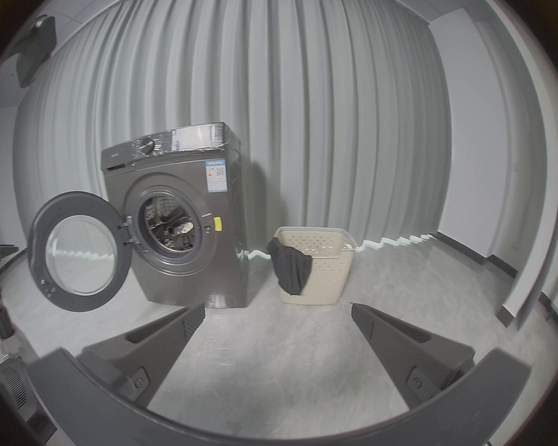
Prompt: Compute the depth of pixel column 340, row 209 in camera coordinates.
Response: Roughly 47.5 inches

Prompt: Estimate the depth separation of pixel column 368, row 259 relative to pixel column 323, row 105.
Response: Roughly 9.5 inches

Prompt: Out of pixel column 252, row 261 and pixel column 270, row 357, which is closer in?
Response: Pixel column 270, row 357

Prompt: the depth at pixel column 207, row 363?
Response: Roughly 17.9 inches

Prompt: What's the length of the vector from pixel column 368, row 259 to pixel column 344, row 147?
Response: Roughly 35.0 inches

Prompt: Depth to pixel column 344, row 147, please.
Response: Roughly 41.0 inches

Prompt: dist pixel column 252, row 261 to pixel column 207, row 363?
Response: Roughly 30.1 inches

